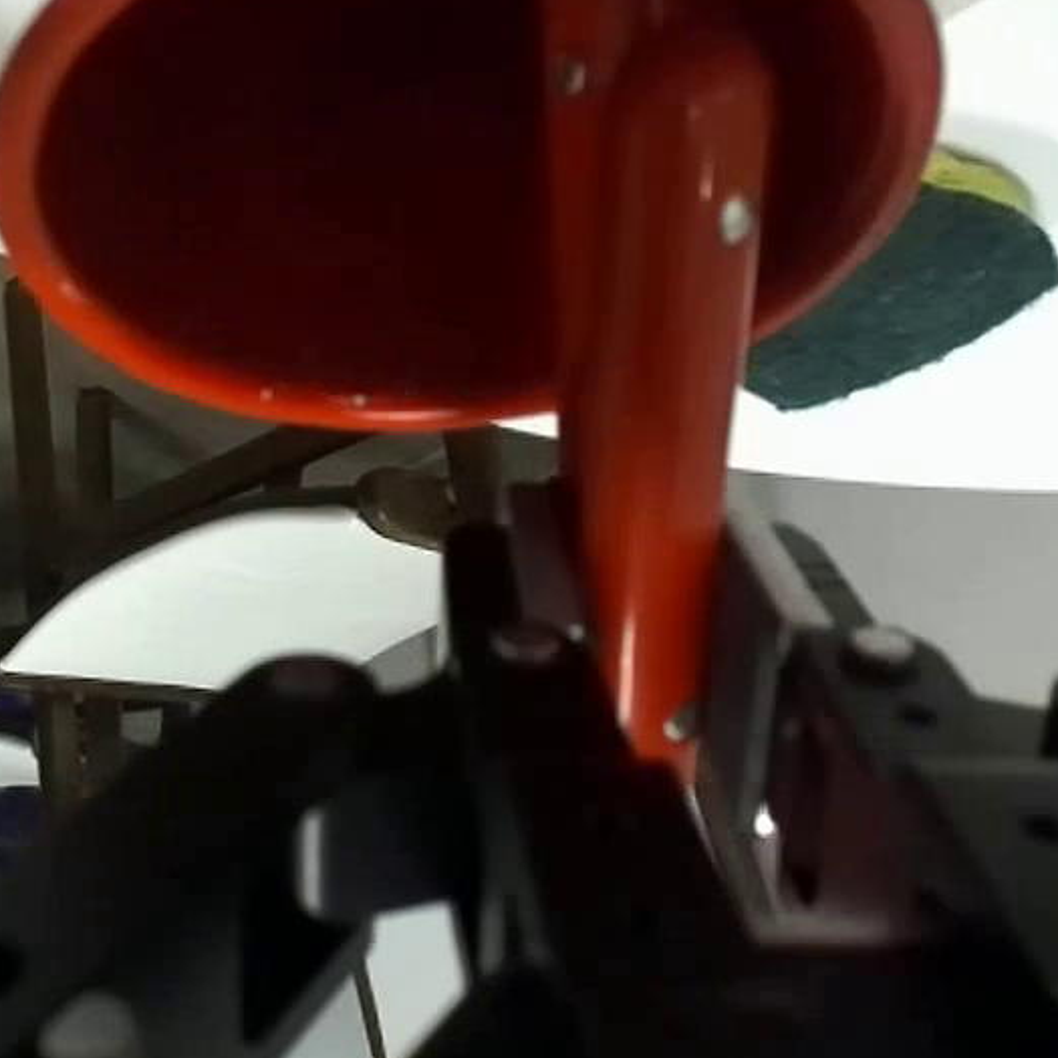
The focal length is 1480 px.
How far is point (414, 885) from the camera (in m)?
0.12
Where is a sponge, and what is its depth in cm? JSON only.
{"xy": [905, 301], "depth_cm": 27.9}
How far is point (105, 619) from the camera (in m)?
1.25
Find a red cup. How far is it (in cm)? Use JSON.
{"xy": [182, 351], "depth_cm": 16.5}
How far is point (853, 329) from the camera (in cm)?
28.5
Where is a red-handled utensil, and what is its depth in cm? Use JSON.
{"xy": [674, 391], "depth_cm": 13.3}
